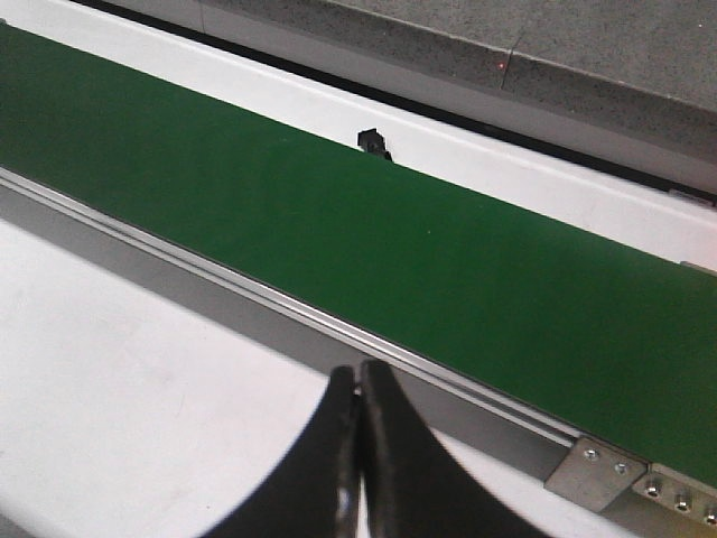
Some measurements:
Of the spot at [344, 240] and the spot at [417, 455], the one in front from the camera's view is the spot at [417, 455].
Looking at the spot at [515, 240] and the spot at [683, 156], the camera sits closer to the spot at [515, 240].
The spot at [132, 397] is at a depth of 35 centimetres.
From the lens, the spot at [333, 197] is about 39 centimetres away.
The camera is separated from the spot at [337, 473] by 7 centimetres.
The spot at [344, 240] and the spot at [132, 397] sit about 17 centimetres from each other.
